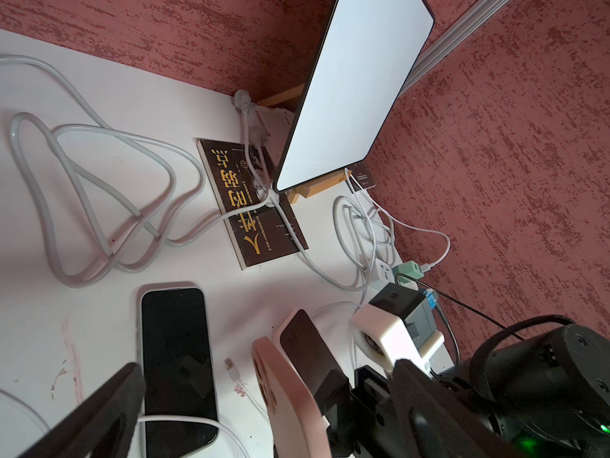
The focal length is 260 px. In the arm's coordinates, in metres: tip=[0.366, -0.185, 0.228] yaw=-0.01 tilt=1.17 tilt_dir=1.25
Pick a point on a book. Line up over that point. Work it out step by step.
Book: pixel (269, 238)
Going straight down, the gripper lands at: (134, 397)
Error right in the picture ≈ 0.144 m
Error up in the picture ≈ 0.205 m
Picture right, in the arm's axes = (cos(yaw), sin(yaw)) = (cos(-0.01), sin(-0.01)) = (1.000, -0.010)
Picture up, in the arm's axes = (-sin(yaw), cos(yaw)) = (0.010, 1.000)
Move = error right × picture right + error up × picture up = 0.144 × (1.000, -0.010) + 0.205 × (0.010, 1.000) = (0.146, 0.204) m
New position = tip + move = (0.366, -0.185) + (0.146, 0.204) = (0.512, 0.019) m
Length of the move = √(0.146² + 0.204²) = 0.251 m
Lined up before moving (within 0.02 m)? 0.251 ≥ 0.02, so no
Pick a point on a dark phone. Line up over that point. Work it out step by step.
Dark phone: pixel (177, 365)
Going straight down, the gripper lands at: (134, 397)
Error right in the picture ≈ 0.032 m
Error up in the picture ≈ 0.027 m
Picture right, in the arm's axes = (cos(yaw), sin(yaw)) = (cos(-0.01), sin(-0.01)) = (1.000, -0.010)
Picture up, in the arm's axes = (-sin(yaw), cos(yaw)) = (0.010, 1.000)
Move = error right × picture right + error up × picture up = 0.032 × (1.000, -0.010) + 0.027 × (0.010, 1.000) = (0.032, 0.027) m
New position = tip + move = (0.366, -0.185) + (0.032, 0.027) = (0.398, -0.158) m
Length of the move = √(0.032² + 0.027²) = 0.042 m
Lined up before moving (within 0.02 m)? 0.042 ≥ 0.02, so no
